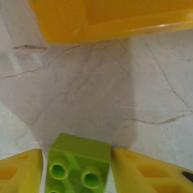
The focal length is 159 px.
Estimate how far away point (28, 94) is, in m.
0.10
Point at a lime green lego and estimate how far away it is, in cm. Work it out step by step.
Location: (79, 161)
Edge pixels: (47, 162), (109, 168)
Size in the image = √((109 - 47)² + (168 - 162)²) = 62 px
Real size ≈ 3.2 cm
Depth = focal length · real size / size in the image = 159 · 3.2 / 62 = 8.2 cm
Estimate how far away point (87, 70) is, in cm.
8.7
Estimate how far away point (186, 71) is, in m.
0.08
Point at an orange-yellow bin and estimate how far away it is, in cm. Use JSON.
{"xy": [108, 16], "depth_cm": 4.5}
